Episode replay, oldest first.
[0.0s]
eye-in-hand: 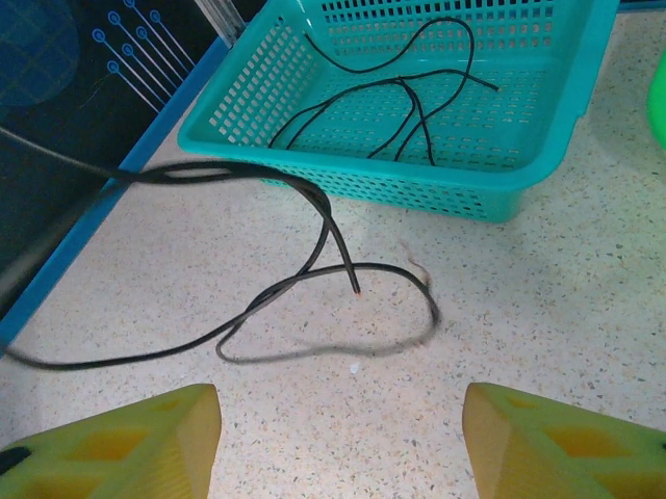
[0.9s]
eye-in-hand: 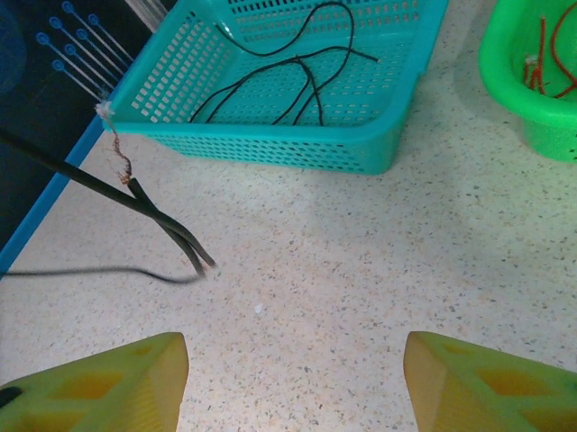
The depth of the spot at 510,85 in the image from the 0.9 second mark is 0.216 m.
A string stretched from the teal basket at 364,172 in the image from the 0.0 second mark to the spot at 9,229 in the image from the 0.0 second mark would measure 0.555 m.
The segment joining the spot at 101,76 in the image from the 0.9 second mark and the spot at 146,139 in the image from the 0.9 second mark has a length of 0.245 m.
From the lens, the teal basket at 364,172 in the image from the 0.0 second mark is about 0.286 m away.
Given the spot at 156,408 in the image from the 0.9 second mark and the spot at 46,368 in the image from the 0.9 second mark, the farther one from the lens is the spot at 46,368 in the image from the 0.9 second mark.
